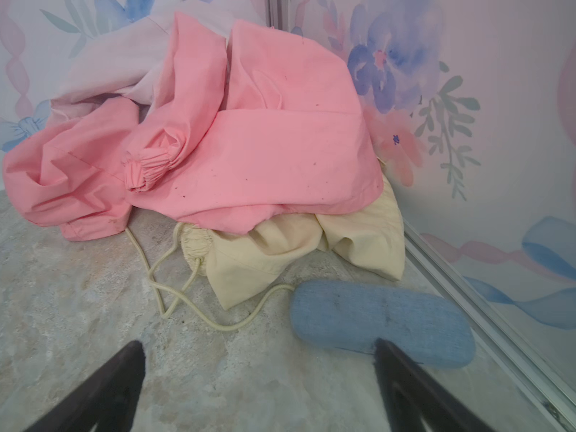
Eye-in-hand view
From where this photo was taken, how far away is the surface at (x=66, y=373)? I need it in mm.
It's roughly 236 millimetres from the lens.
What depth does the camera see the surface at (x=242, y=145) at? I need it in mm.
Around 236 millimetres.
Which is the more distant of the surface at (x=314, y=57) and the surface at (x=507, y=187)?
I'd go with the surface at (x=314, y=57).
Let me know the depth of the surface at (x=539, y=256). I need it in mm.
The depth is 257 millimetres.
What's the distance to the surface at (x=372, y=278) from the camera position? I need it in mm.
292 millimetres.
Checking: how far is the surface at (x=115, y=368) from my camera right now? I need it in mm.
That's 72 millimetres.
